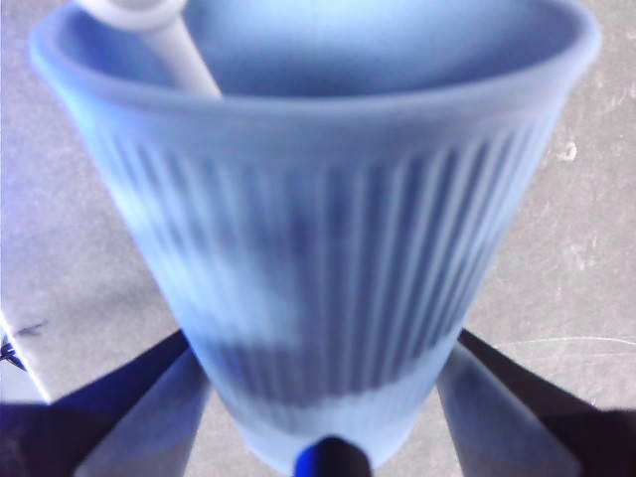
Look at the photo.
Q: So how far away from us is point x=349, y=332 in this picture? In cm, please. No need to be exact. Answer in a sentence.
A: From where the picture was taken, point x=349, y=332 is about 7cm away.
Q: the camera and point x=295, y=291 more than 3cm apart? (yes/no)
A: yes
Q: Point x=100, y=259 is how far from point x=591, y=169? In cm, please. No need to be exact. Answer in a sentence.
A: A straight line from point x=591, y=169 to point x=100, y=259 would be 29cm long.
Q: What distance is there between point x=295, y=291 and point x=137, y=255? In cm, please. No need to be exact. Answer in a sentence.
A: The Euclidean distance from point x=295, y=291 to point x=137, y=255 measures 13cm.
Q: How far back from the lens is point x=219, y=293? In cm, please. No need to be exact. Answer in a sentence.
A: Point x=219, y=293 is at a depth of 7cm.
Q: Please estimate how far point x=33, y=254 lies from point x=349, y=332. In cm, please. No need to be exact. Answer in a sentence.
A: distance from point x=33, y=254 to point x=349, y=332 is roughly 14cm
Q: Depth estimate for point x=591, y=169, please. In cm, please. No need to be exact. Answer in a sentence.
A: The depth of point x=591, y=169 is 29cm.
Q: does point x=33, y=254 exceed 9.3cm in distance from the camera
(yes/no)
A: yes
